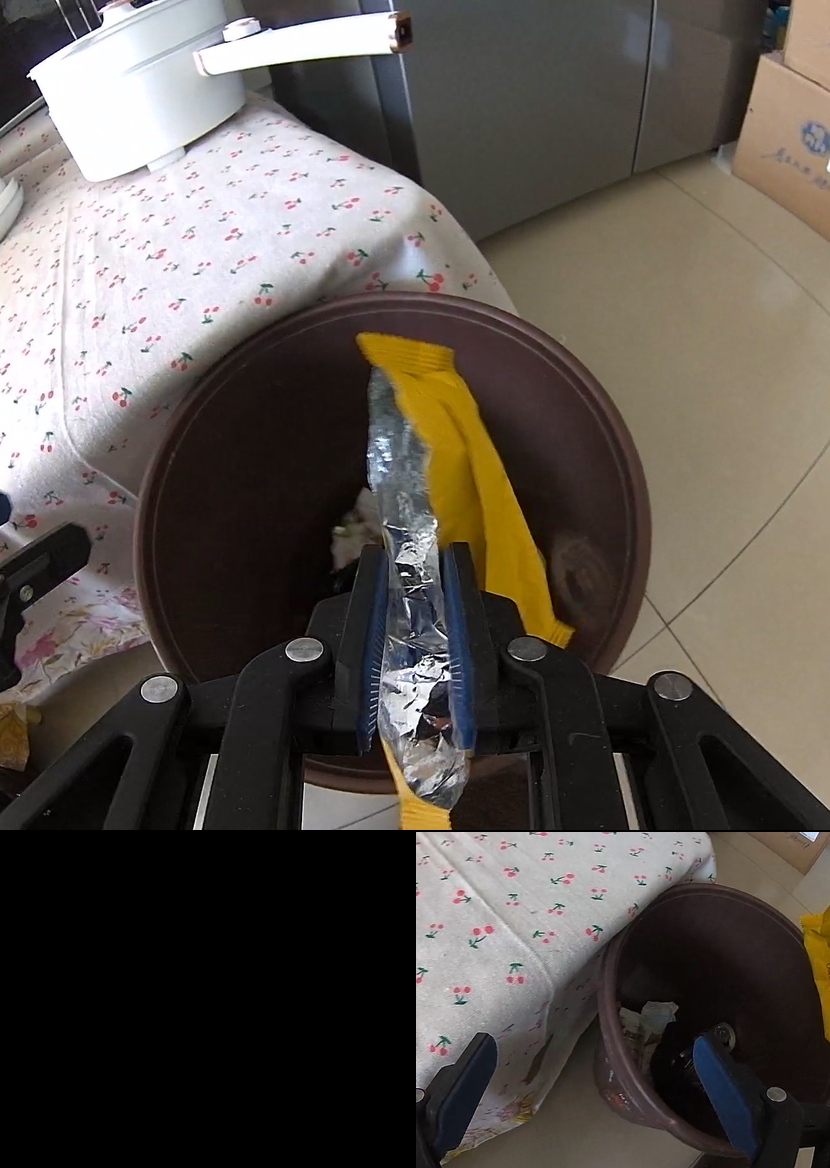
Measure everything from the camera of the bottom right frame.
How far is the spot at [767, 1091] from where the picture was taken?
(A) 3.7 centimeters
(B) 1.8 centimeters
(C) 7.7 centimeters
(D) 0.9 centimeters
(C)
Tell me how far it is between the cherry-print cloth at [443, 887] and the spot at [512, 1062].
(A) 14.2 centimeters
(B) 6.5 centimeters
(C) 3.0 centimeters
(A)
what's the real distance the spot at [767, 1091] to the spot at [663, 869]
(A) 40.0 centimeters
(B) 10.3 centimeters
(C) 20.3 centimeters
(C)
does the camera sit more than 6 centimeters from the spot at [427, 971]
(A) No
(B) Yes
(B)
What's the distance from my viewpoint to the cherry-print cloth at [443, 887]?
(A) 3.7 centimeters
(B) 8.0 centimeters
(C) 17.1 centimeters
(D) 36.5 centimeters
(C)
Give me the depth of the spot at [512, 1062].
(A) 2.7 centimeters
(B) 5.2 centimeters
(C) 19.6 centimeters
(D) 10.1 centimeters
(C)
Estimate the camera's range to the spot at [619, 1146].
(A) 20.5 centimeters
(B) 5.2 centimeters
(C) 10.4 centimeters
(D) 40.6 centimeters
(D)
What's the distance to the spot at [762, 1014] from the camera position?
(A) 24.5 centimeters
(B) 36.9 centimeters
(B)
